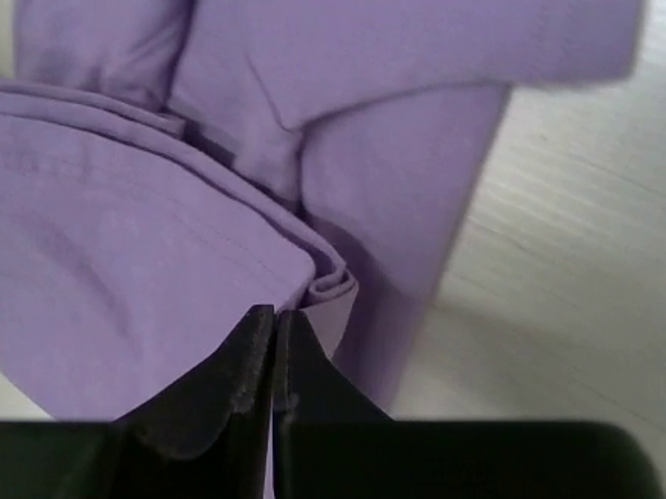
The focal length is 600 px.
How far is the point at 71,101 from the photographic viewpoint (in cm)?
22.9

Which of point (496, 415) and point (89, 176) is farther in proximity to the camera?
point (89, 176)

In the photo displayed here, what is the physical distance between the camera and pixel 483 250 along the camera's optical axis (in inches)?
7.11

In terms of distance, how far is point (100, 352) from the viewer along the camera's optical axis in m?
0.272

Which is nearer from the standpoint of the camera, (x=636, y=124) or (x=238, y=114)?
(x=636, y=124)

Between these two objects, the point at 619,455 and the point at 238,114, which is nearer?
the point at 619,455

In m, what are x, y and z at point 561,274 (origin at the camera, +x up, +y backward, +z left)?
(-0.007, -0.170, -0.063)

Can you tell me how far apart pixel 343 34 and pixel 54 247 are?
6.35 inches

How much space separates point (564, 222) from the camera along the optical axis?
16.6 centimetres

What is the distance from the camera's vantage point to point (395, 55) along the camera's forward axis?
0.171 metres

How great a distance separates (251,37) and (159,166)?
0.195 ft

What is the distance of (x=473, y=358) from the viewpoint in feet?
0.630

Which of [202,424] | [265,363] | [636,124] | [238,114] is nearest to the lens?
[202,424]

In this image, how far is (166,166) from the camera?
0.215 metres

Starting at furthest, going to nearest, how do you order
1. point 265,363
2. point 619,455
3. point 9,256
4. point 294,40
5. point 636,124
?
1. point 9,256
2. point 294,40
3. point 636,124
4. point 265,363
5. point 619,455

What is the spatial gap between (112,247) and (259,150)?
86 millimetres

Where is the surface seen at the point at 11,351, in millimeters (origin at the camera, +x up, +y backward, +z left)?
(-55, -314, 175)

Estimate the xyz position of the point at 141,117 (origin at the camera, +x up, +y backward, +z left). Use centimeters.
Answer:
(5.0, -22.2, 7.2)

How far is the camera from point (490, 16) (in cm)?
16.0

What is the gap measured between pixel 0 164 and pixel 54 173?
24mm

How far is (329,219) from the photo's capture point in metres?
0.200

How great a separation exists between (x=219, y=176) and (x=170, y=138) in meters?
0.026

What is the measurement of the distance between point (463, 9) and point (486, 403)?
4.67 inches
